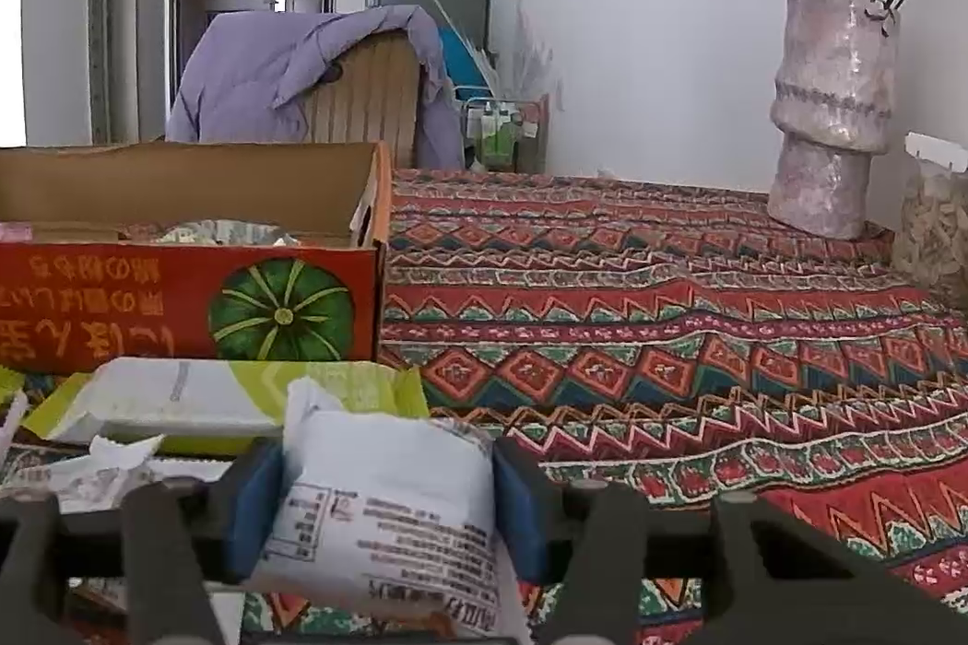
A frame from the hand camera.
Camera distance of the box at <84, 297>? A rough figure will do. Answer in a sentence.
The box at <84, 297> lies at roughly 11 inches from the camera.
Exceeds 0.86 inches in width: the white snack pouch at <385, 521>? (yes/no)
Yes.
